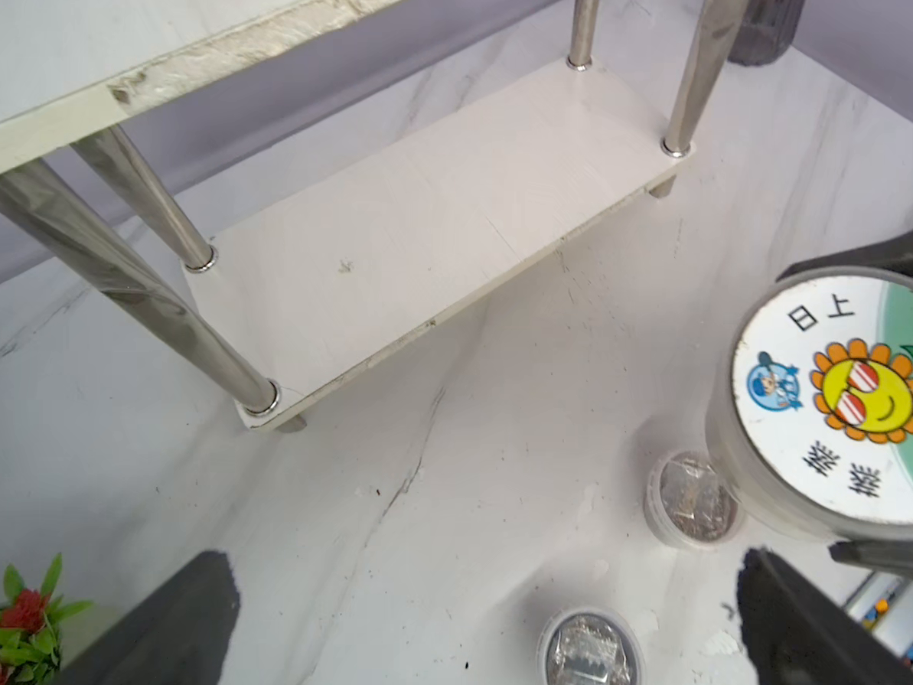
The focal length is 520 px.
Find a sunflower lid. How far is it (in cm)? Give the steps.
Location: (879, 393)
Opposite edges: (875, 522), (885, 272)
Apparent size = √((885 − 875)² + (522 − 272)²) = 250 px
True size ≈ 7.7 cm
Depth = focal length × true size / apparent size = 520 × 7.7 / 250 = 16.0 cm
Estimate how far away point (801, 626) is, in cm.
7.9
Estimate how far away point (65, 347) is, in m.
0.52
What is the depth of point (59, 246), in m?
0.23
